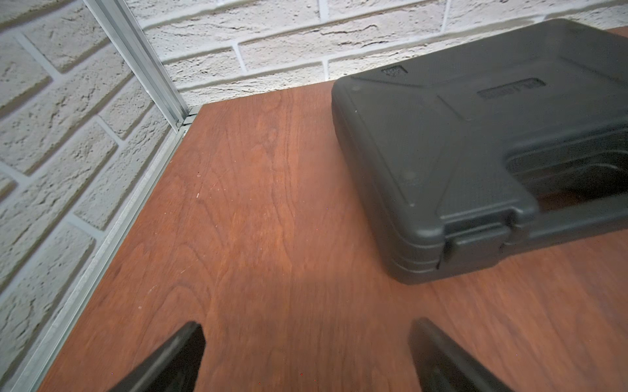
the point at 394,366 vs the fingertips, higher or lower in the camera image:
Lower.
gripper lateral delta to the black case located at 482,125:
Right: 114 millimetres.
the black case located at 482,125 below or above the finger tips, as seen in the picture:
Above.
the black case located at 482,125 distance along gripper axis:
88 millimetres.
